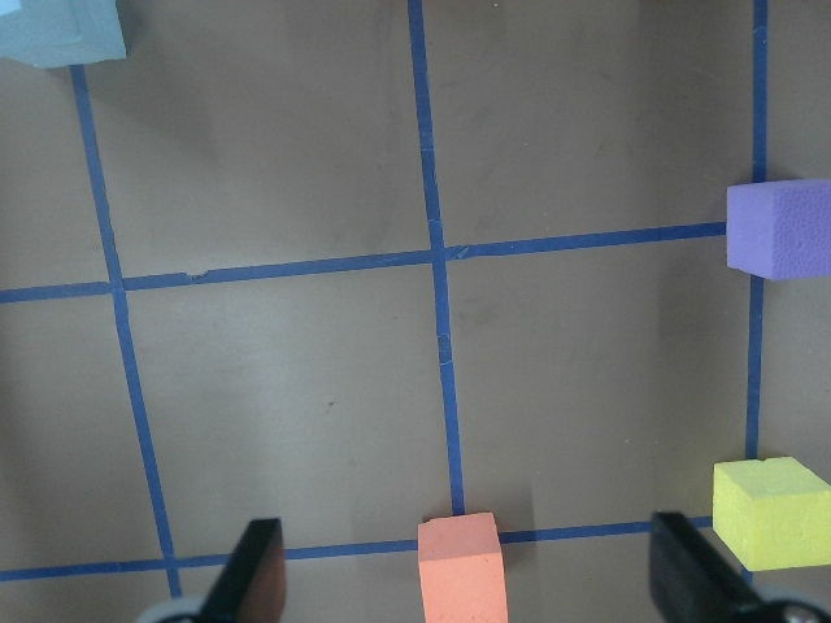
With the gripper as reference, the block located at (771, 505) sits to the right.
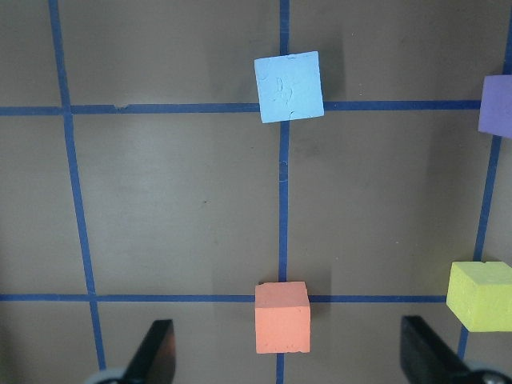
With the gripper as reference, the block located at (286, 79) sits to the right.
